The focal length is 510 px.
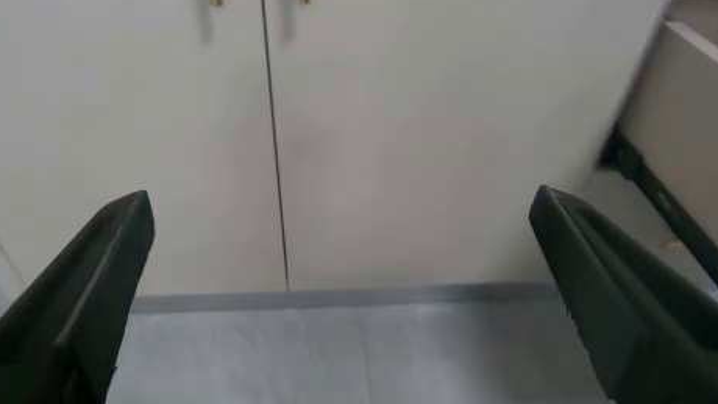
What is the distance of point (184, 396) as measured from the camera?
0.783 metres

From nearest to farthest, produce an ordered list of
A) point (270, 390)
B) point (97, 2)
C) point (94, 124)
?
1. point (97, 2)
2. point (94, 124)
3. point (270, 390)

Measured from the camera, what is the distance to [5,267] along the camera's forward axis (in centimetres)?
70.9

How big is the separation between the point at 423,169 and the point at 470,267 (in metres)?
0.226

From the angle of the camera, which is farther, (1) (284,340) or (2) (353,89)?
(1) (284,340)

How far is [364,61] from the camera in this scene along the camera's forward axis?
0.561 metres

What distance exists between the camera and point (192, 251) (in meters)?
0.732

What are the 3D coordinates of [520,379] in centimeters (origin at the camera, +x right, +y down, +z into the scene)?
(26.2, 29.0, 83.0)

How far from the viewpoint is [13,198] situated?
24.69 inches

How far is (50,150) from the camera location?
0.588 metres

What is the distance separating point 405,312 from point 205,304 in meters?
0.370

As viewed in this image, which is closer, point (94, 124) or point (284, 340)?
point (94, 124)

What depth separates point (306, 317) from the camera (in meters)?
0.922

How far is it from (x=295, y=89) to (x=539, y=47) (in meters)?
0.268

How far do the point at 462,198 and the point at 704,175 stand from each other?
0.883 ft

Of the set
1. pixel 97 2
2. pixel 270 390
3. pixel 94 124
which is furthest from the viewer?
pixel 270 390

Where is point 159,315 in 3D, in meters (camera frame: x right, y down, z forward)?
(-0.371, 0.213, 0.905)

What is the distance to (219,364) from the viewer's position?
836mm

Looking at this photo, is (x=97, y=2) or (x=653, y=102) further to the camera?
(x=653, y=102)

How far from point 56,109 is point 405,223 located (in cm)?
47.2

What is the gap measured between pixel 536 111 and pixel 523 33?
10.5 cm

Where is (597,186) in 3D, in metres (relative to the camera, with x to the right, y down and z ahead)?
(0.324, -0.020, 0.722)

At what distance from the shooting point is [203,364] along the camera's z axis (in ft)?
2.736
